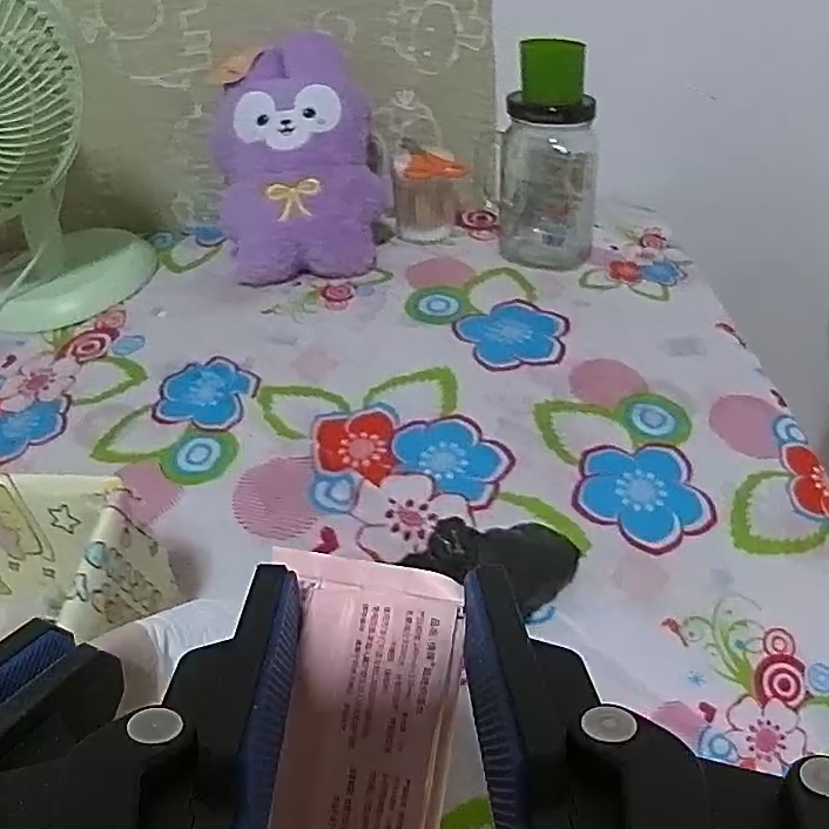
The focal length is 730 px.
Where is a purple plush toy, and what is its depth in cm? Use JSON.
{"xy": [289, 140], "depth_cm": 56.1}
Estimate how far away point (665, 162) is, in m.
0.67
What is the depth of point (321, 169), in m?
0.56
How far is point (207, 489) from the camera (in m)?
0.41
